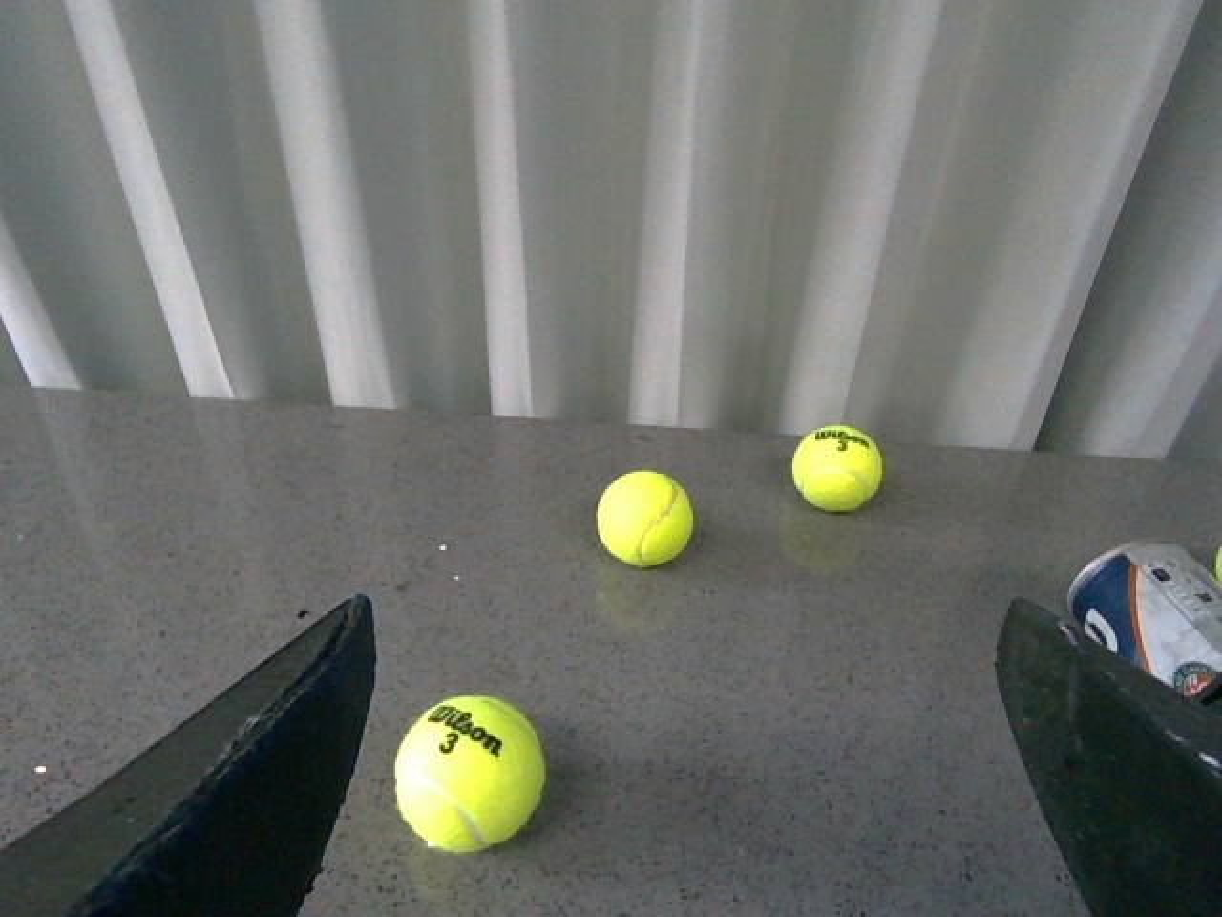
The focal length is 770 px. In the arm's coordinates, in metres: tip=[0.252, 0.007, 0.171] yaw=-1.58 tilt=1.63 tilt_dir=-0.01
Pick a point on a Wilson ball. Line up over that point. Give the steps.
Wilson ball: at (468, 768)
Going straight down, the gripper lands: below the picture
Gap right in the picture ≈ -0.063 m
Gap up in the picture ≈ 0.150 m
Picture right, in the arm's axes = (cos(yaw), sin(yaw)) = (cos(-1.58), sin(-1.58)) = (-0.009, -1.000)
Picture up, in the arm's axes = (-sin(yaw), cos(yaw)) = (1.000, -0.009)
Move = gap right * picture right + gap up * picture up = -0.063 * (-0.009, -1.000) + 0.150 * (1.000, -0.009) = (0.151, 0.062) m
Goal = tip + move = (0.252, 0.007) + (0.151, 0.062) = (0.403, 0.069) m
Distance to move = sqrt(0.151^2 + 0.062^2) = 0.163 m
Lined up before the move (within 0.02 m)? 0.163 >= 0.02, so no
